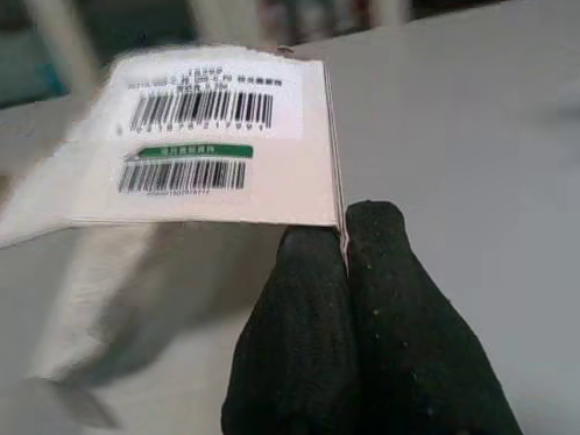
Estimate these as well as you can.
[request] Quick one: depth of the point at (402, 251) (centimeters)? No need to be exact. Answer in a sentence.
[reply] The point at (402, 251) is at a depth of 8 centimeters.
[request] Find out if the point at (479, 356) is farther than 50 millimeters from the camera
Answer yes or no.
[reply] Yes.
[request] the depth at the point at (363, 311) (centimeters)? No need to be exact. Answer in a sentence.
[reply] Measured from the camera, the point at (363, 311) is 7 centimeters away.
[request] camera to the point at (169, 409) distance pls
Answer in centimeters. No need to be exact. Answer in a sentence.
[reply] From the viewpoint of this photo, the point at (169, 409) is 17 centimeters away.
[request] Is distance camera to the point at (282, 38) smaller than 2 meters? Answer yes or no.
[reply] Yes.
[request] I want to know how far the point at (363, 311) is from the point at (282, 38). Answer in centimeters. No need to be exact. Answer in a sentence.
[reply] The point at (363, 311) and the point at (282, 38) are 101 centimeters apart.
